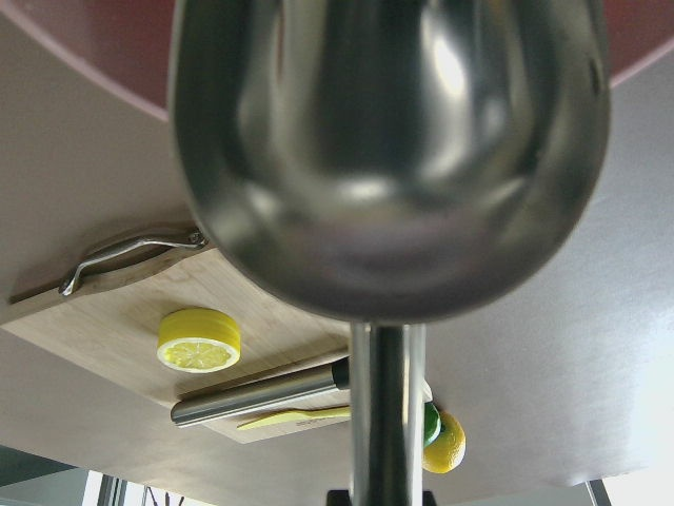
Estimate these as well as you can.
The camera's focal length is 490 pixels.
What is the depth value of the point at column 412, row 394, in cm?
About 10.3 centimetres.

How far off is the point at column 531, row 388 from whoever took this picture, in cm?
It's roughly 56.4 centimetres from the lens.

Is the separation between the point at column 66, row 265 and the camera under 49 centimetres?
Yes

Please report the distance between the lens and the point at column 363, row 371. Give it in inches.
Close to 4.1 inches.

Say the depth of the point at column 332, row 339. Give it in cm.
Roughly 40.1 centimetres from the viewpoint.

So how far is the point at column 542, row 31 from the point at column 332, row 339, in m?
About 0.338 metres apart.

